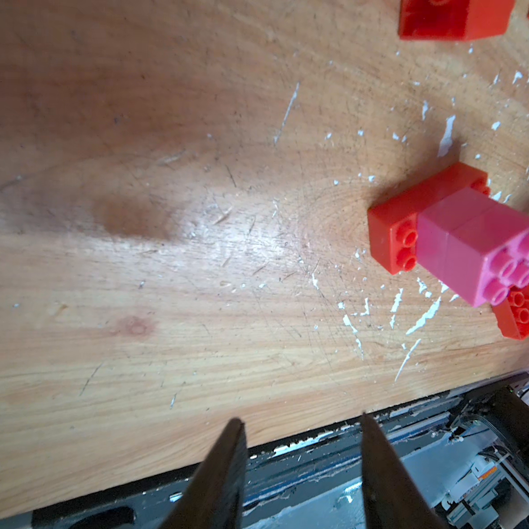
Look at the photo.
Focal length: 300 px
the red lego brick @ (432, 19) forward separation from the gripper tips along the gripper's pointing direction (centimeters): 6.7
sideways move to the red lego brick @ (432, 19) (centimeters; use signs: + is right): 4.7
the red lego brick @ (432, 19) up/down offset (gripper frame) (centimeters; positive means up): 11.1
